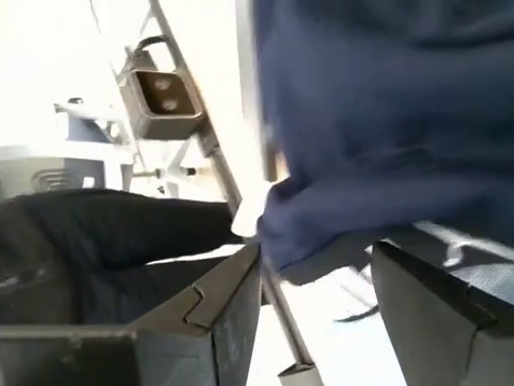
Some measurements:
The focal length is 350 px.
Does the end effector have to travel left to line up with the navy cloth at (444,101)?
nope
